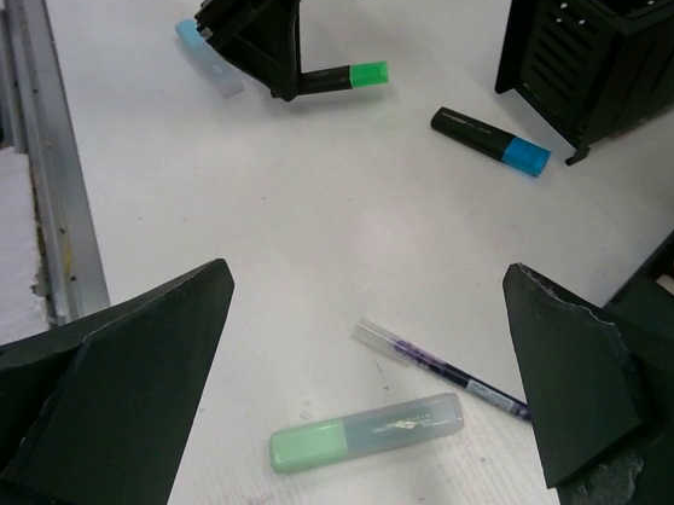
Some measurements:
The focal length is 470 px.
Q: Give me the side offset to the pale green highlighter, measured from the fingertips. I need it in centimetres.
A: Left by 0.6 cm.
Q: whats the distance gripper tips -> the blue cap at x=526, y=156
A. 58.7 cm
B. 27.6 cm
A: B.
Q: Is the purple pen inside 10 cm of the manipulator's finger tips?
A. No
B. Yes
A: A.
Q: Please find the distance between the green cap at x=372, y=73 and the gripper's fingertips.
A. 15.3 cm
B. 4.1 cm
C. 29.4 cm
D. 8.0 cm
A: C.
